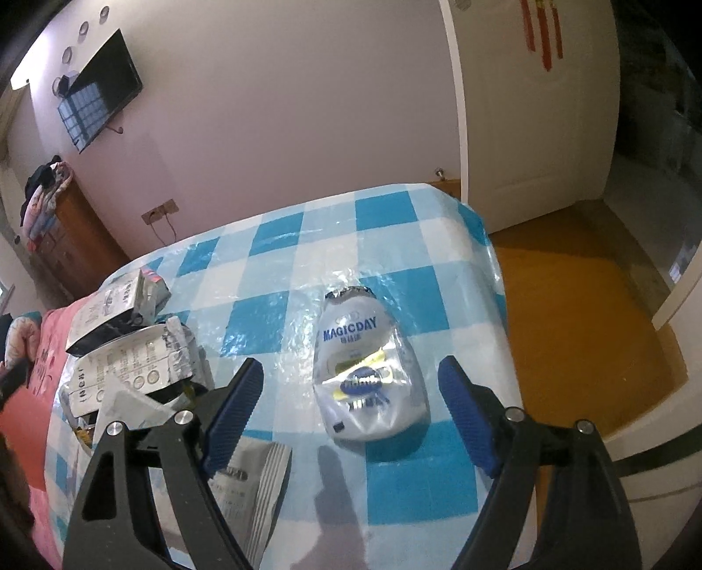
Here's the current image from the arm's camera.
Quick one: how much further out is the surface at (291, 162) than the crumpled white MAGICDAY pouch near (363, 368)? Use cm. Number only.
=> 102.4
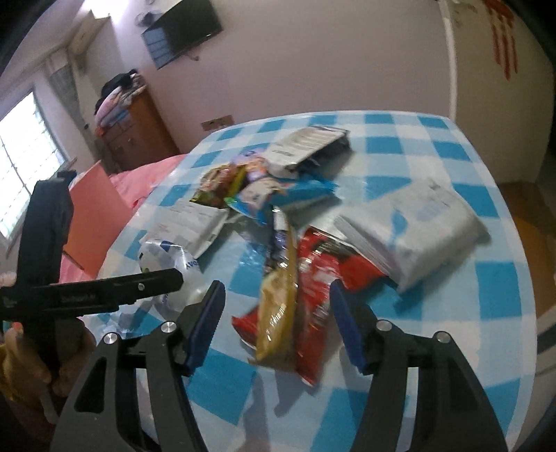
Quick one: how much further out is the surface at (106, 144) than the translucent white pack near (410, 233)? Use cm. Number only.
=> 164.7
